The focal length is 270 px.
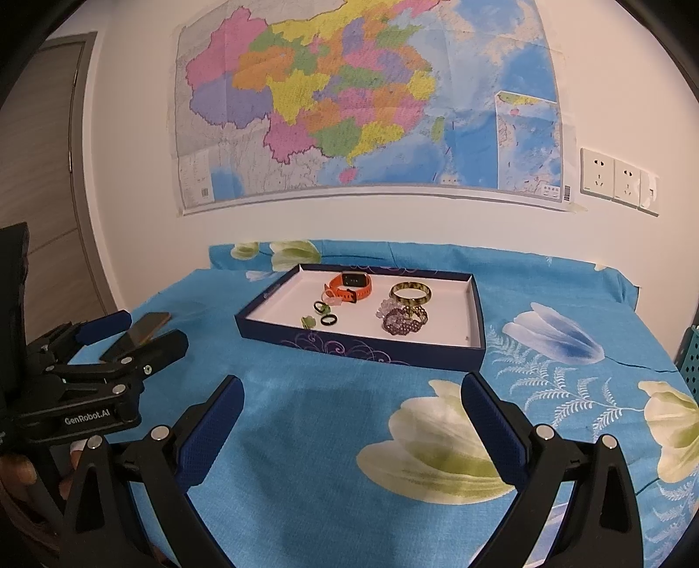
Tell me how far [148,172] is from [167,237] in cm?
23.9

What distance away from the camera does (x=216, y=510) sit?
5.28 inches

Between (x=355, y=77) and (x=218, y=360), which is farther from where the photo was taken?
(x=355, y=77)

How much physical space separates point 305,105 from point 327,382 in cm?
49.4

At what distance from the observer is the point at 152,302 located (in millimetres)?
440

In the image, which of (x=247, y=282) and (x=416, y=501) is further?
(x=247, y=282)

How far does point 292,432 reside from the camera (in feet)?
0.67

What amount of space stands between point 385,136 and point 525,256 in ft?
1.11

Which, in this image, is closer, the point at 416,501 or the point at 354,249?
the point at 416,501

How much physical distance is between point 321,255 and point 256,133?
31.3cm

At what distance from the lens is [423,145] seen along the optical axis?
0.40 metres

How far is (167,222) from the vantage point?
67.0 centimetres

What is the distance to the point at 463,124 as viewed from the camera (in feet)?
1.17

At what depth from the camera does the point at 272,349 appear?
12.21 inches

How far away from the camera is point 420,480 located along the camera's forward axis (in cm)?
15.7

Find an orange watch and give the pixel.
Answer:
(352, 284)

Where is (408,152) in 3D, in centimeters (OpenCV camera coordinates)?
(10.1, -26.5, 41.4)

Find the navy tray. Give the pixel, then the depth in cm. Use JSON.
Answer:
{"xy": [358, 348], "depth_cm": 27.7}

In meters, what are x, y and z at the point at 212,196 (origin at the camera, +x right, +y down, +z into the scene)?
(-0.352, -0.268, 0.578)
